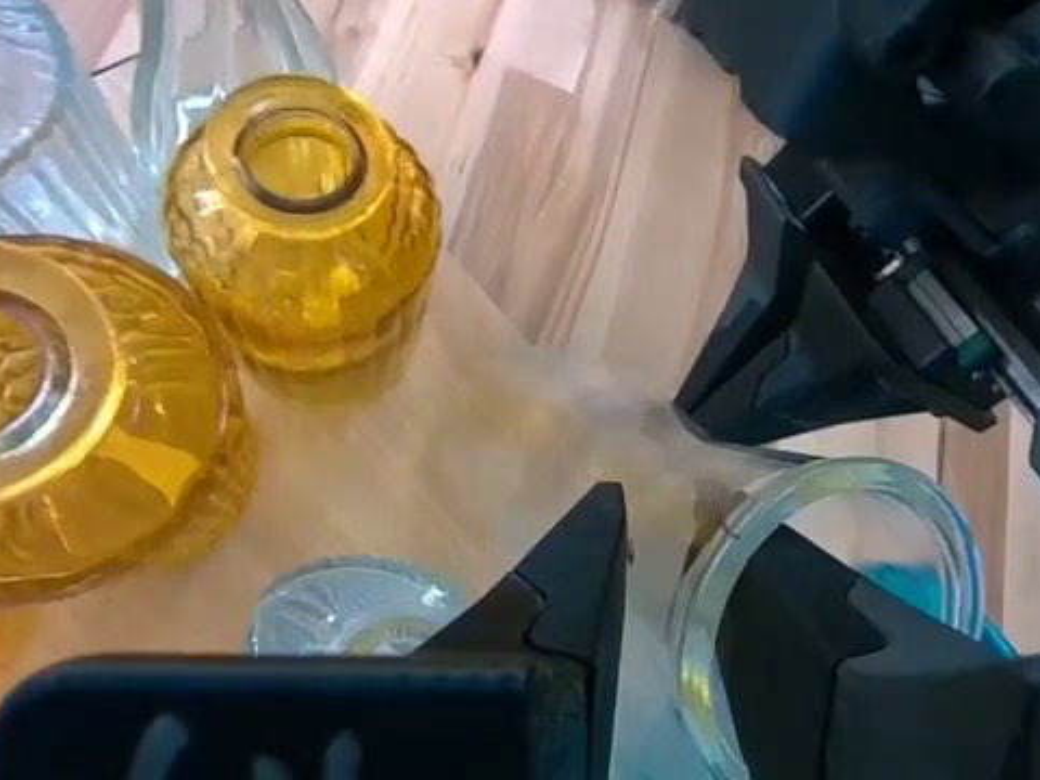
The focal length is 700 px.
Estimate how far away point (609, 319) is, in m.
0.31
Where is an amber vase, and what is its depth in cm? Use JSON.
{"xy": [297, 198], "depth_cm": 14.0}
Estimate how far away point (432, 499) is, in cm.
22.4
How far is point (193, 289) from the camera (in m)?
0.15
